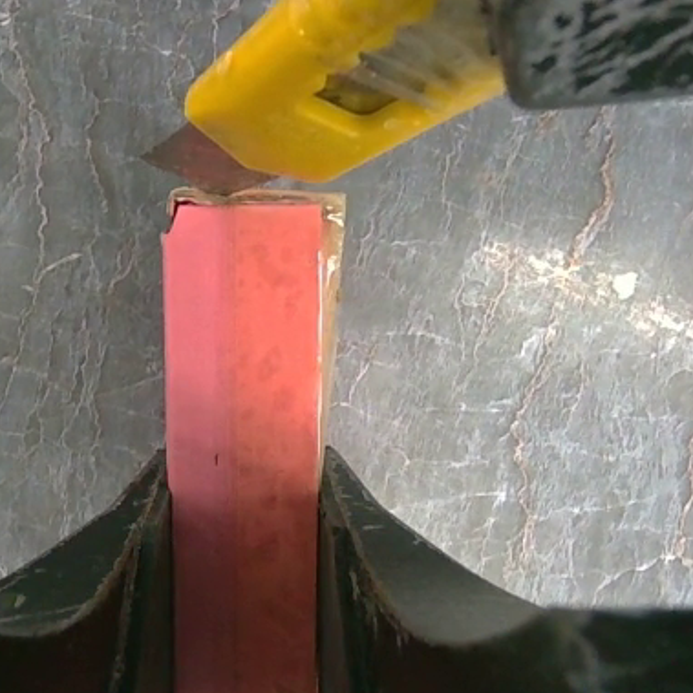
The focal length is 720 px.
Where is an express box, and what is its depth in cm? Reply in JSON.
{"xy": [242, 463], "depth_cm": 11.6}
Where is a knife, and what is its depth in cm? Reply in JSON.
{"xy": [348, 81], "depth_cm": 6.9}
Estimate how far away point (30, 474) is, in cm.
19.8
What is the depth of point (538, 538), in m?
0.20
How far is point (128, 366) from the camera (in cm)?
19.4
